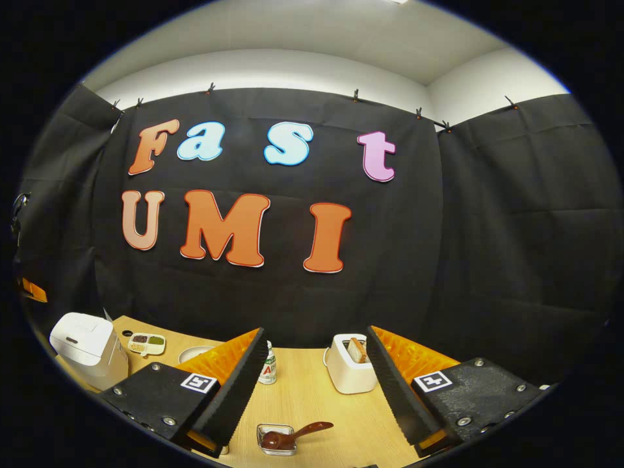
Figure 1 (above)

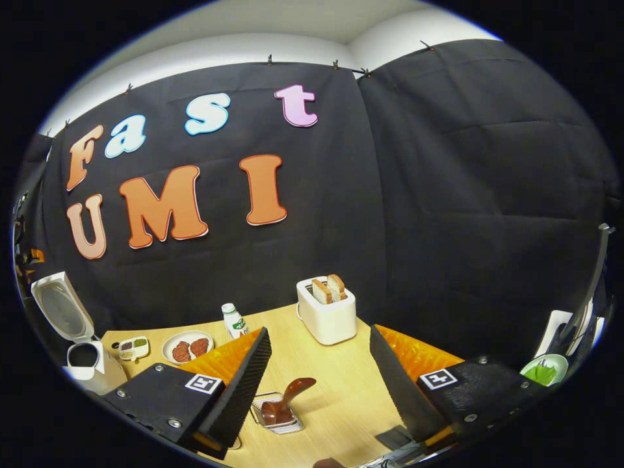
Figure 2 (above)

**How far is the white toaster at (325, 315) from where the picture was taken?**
475 mm

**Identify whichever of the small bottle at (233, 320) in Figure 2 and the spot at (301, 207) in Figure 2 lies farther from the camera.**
the spot at (301, 207) in Figure 2

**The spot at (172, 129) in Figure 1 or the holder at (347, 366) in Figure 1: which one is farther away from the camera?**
the spot at (172, 129) in Figure 1

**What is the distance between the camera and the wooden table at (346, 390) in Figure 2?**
331 mm

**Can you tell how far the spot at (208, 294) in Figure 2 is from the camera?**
766 mm

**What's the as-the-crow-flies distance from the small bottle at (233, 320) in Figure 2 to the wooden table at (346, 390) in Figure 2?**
343 mm

